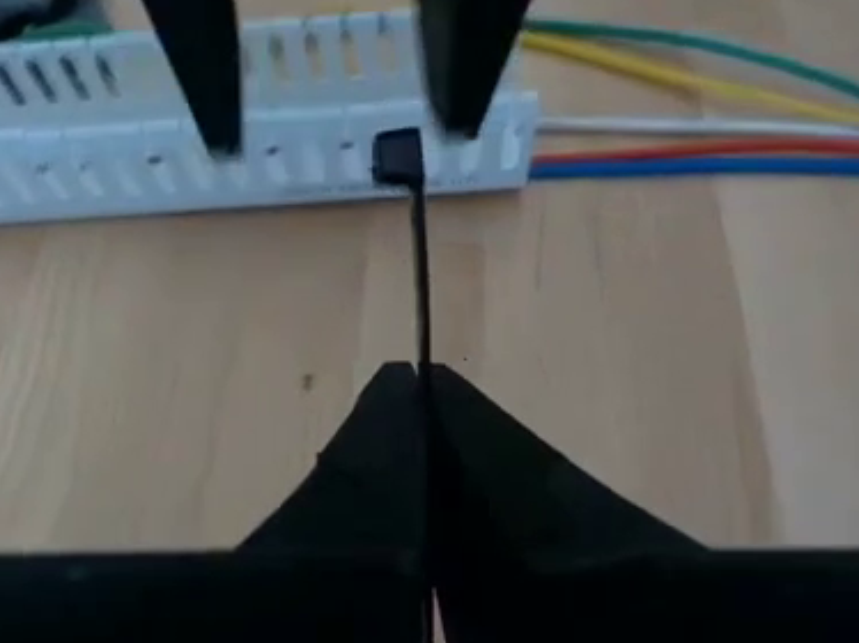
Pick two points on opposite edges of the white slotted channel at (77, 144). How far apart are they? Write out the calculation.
True span: about 6.8 cm
Endpoints: (70, 39), (82, 217)
Apparent span = sqrt((82 - 70)^2 + (217 - 39)^2) = 178 px
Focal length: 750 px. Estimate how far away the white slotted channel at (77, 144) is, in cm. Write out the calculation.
Depth = focal length * true span / apparent span = 750 * 6.8 / 178 = 28.7 cm
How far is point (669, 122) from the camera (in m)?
0.293
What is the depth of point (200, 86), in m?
0.093
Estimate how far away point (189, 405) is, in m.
0.248
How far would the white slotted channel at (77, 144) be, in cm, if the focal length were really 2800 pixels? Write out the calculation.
Depth = focal length * true span / apparent span = 2800 * 6.8 / 178 = 107.0 cm
